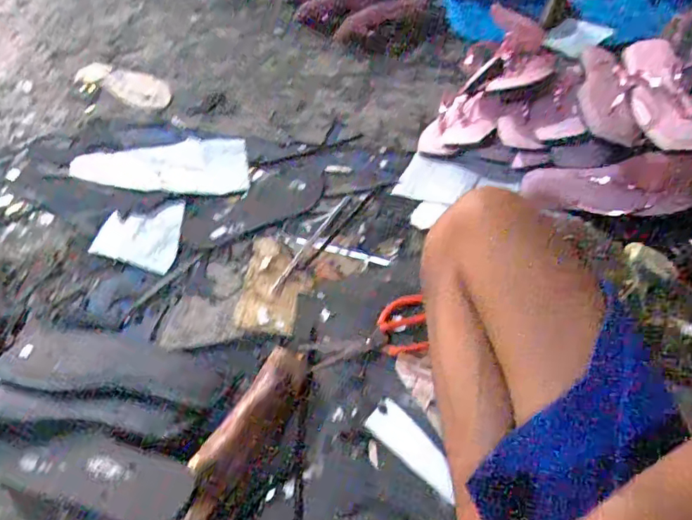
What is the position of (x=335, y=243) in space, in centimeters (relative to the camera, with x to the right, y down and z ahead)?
(-1.7, -2.5, 81.3)

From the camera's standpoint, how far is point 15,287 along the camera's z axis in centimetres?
72.9

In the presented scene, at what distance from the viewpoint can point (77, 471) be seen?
52.8 centimetres

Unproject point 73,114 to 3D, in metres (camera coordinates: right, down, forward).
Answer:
(-0.496, -0.265, 0.967)

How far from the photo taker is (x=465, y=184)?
3.001 feet

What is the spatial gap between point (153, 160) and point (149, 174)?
0.03 metres

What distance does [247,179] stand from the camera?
869mm

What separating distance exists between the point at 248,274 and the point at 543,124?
1.669 ft

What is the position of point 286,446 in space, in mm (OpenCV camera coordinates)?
(-63, 198, 565)

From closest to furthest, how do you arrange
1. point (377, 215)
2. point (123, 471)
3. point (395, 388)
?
1. point (123, 471)
2. point (395, 388)
3. point (377, 215)

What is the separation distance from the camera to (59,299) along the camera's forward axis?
2.338ft

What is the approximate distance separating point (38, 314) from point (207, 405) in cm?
27.6

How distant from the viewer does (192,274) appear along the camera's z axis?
2.434 feet

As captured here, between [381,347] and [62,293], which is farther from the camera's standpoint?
[62,293]

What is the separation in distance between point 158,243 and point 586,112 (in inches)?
26.86

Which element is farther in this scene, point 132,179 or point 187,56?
point 187,56

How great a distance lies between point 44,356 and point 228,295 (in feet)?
0.75

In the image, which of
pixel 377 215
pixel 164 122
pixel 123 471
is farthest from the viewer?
pixel 164 122

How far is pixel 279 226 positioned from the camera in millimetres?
824

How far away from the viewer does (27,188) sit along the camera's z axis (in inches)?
32.50

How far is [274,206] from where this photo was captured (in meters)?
0.85

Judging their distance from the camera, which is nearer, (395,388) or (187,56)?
(395,388)

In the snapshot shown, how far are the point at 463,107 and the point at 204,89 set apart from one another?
0.47 meters
